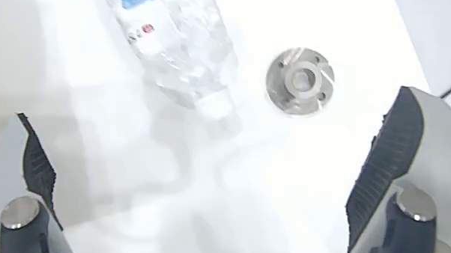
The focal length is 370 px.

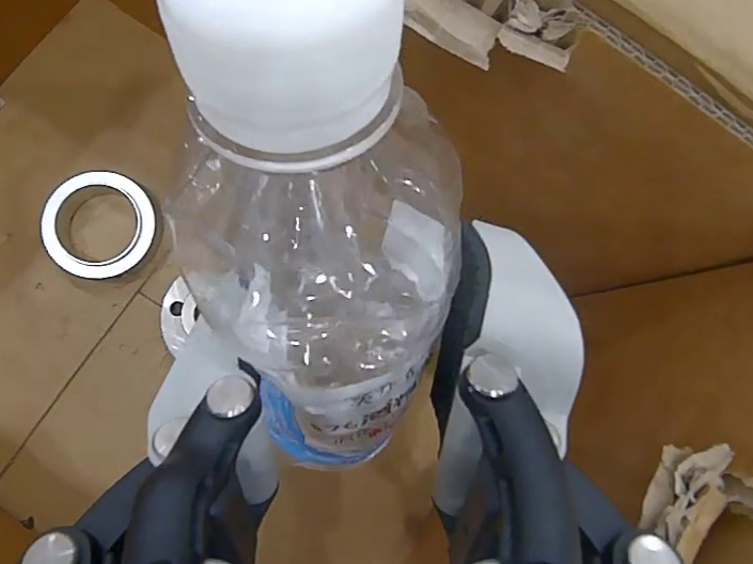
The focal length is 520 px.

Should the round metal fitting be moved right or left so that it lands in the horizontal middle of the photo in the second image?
right

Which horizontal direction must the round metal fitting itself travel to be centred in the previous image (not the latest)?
left

